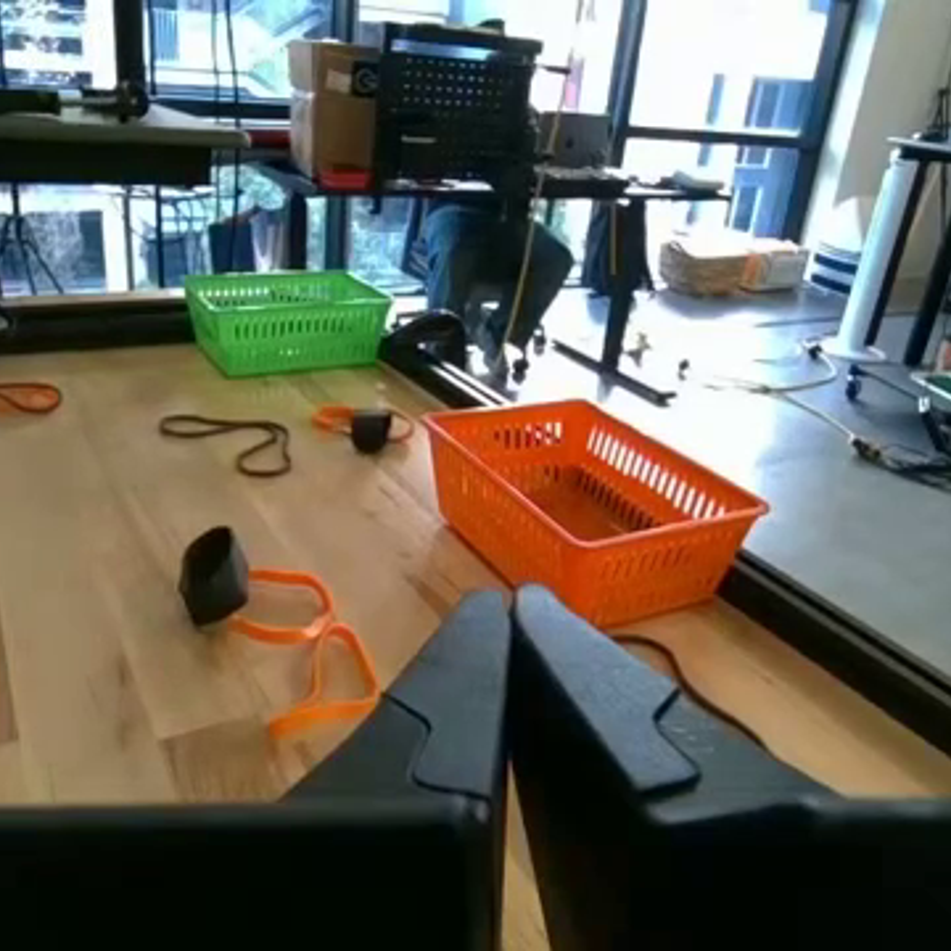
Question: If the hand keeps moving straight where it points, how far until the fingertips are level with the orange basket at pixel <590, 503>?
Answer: In the gripper's forward direction, the gap from the tips to the orange basket at pixel <590, 503> measures 36.3 centimeters.

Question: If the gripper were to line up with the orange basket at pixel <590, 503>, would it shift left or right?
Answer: The orange basket at pixel <590, 503> is positioned to the gripper's right.

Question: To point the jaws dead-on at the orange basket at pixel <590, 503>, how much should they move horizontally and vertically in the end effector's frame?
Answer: To center the orange basket at pixel <590, 503> on the tool axis, the gripper moves 7.8 centimeters to the right and 13.4 centimeters down.

